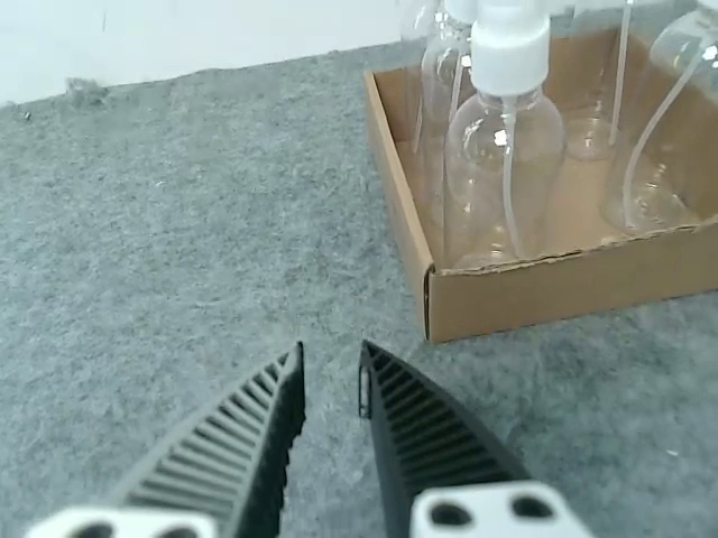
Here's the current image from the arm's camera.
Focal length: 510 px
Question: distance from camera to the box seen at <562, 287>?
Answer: 0.214 m

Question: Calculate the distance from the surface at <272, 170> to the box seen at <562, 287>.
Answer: 0.213 m

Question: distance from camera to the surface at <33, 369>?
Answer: 0.262 m

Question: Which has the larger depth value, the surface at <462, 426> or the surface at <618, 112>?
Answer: the surface at <618, 112>

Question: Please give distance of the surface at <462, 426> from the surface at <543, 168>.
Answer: 0.137 m

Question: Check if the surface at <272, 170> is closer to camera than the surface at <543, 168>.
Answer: no

